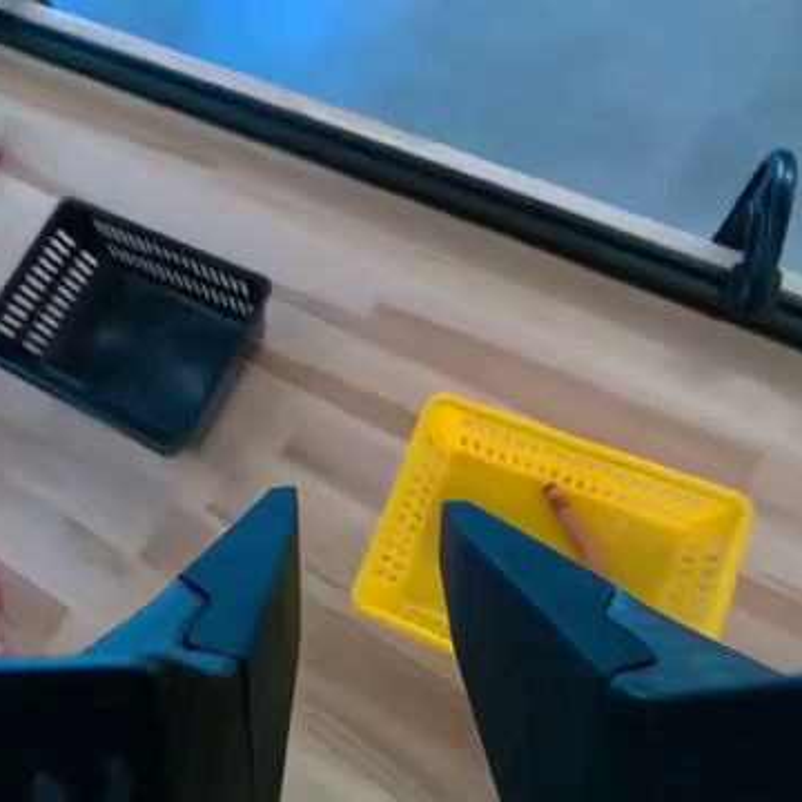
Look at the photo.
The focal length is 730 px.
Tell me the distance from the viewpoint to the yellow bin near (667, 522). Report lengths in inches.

It's 14.4 in away.

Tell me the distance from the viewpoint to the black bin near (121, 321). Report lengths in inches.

It's 18.4 in away.

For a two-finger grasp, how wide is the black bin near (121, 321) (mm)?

Looks like 109 mm.

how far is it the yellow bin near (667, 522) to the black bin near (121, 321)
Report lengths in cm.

That's roughly 34.1 cm.

